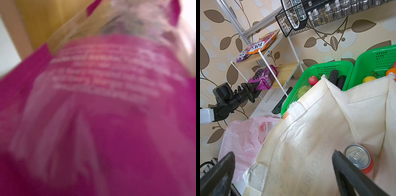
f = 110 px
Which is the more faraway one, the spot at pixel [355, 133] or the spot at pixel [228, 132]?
The more distant is the spot at pixel [228, 132].
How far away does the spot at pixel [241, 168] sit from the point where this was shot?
46.5 cm.
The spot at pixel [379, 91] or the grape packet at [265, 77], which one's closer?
the spot at pixel [379, 91]
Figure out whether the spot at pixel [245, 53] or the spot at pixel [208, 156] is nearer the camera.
The spot at pixel [245, 53] is nearer.
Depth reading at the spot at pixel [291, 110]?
Roughly 27.3 cm from the viewpoint.
